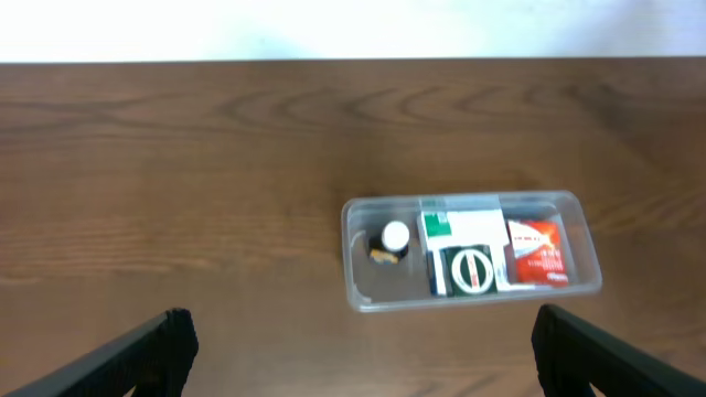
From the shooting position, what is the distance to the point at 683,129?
675 millimetres

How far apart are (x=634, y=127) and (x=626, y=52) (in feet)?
0.56

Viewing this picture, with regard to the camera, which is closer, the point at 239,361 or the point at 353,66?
the point at 239,361

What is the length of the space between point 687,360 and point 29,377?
88.3 centimetres

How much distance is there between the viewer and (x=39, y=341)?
44.0cm

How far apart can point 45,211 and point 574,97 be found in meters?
0.89

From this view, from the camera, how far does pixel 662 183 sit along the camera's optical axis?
62.6 cm

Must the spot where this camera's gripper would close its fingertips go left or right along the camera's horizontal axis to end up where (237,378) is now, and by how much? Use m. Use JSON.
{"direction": "left", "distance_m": 0.148}

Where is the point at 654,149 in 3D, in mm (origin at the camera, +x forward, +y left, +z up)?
(651, -550, 92)

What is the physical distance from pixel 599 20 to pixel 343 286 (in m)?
0.64

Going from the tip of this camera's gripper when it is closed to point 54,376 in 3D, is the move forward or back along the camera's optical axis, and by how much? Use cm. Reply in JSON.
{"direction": "back", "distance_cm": 3.4}

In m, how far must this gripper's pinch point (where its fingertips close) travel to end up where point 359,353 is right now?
0.42

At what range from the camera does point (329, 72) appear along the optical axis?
63.0 cm

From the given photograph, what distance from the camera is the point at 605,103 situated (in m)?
0.68

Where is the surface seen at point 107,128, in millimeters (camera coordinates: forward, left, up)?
(549, 384, 110)

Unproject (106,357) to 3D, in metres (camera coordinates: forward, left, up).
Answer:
(0.067, 0.047, -0.030)

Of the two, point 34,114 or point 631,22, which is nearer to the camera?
point 34,114

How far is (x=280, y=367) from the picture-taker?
45.9cm

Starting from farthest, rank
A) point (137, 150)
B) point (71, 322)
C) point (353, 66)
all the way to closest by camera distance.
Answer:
point (353, 66) → point (137, 150) → point (71, 322)

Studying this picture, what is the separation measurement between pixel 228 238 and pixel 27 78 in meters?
0.42

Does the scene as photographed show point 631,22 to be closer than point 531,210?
No

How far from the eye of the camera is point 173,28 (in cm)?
53.9

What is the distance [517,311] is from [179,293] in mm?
476

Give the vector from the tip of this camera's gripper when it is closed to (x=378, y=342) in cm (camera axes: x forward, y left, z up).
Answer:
(38.8, -3.3, -16.0)

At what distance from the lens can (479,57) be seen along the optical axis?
0.68 metres

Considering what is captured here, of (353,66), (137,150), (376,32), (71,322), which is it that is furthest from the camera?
(353,66)

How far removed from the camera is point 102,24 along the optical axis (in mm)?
520
